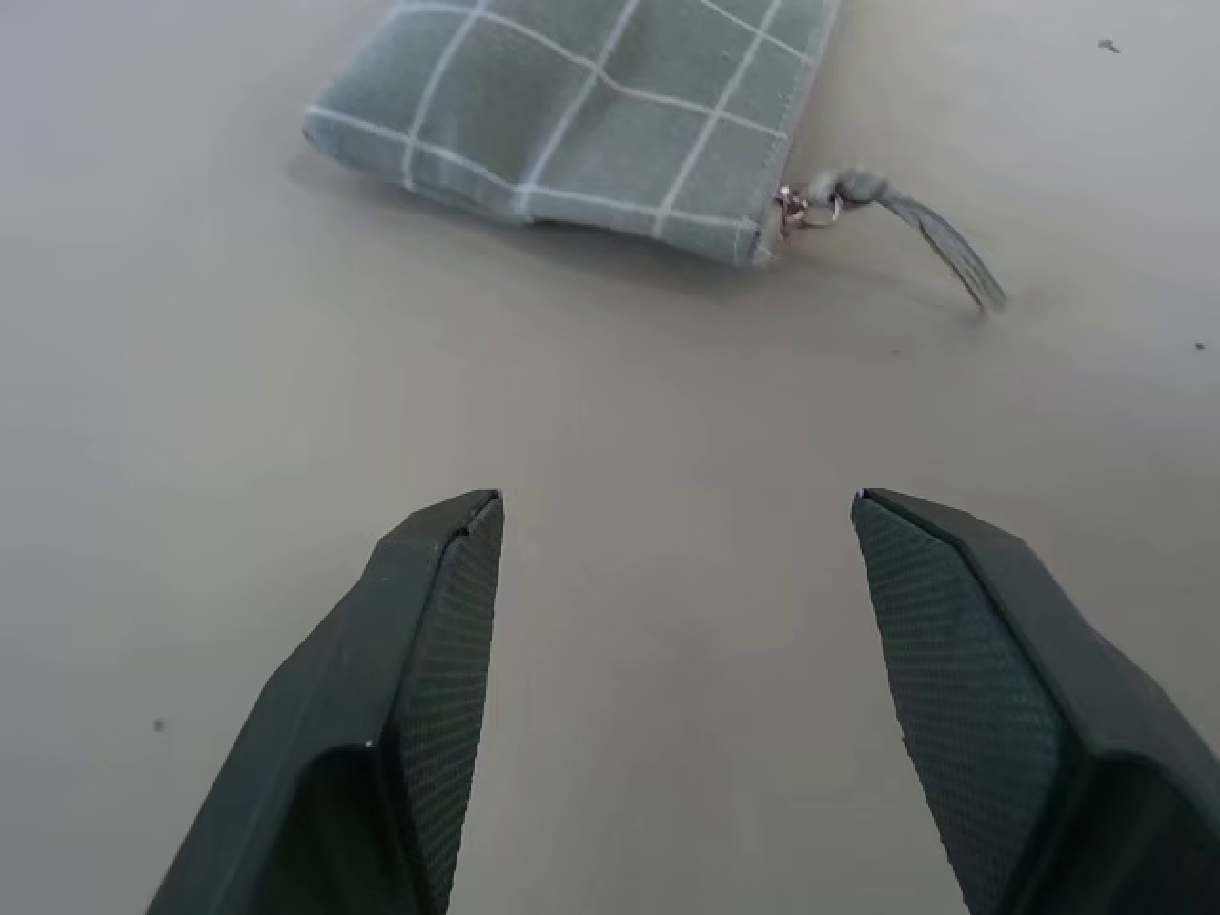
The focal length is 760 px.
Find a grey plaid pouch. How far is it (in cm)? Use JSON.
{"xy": [620, 115], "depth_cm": 18.3}
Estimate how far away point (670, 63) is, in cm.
19.4
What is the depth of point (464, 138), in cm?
17.1
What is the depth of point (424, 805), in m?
0.06
